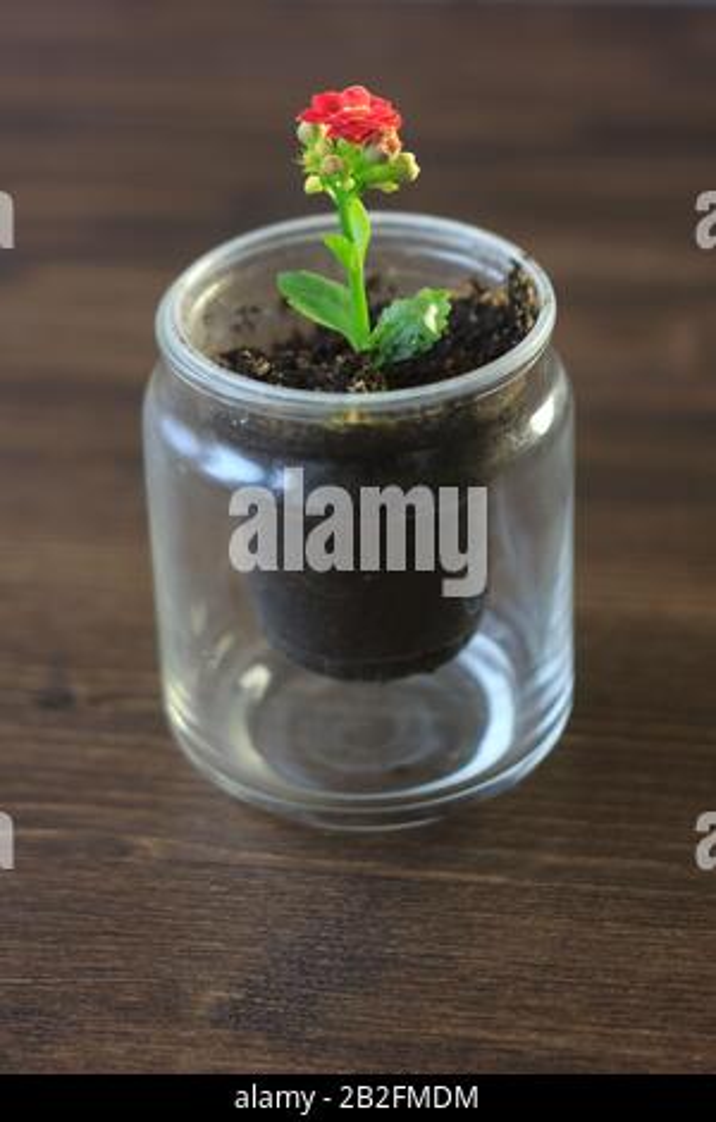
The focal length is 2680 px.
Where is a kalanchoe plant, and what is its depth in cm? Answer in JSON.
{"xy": [344, 177], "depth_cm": 53.8}
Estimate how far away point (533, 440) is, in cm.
57.8
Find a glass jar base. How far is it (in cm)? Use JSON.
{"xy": [368, 738], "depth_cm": 61.5}
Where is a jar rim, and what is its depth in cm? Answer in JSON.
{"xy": [347, 402], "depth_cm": 54.3}
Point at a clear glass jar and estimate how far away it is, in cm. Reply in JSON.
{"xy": [359, 638], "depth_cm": 58.2}
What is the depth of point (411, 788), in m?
0.59
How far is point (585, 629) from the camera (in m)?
0.64
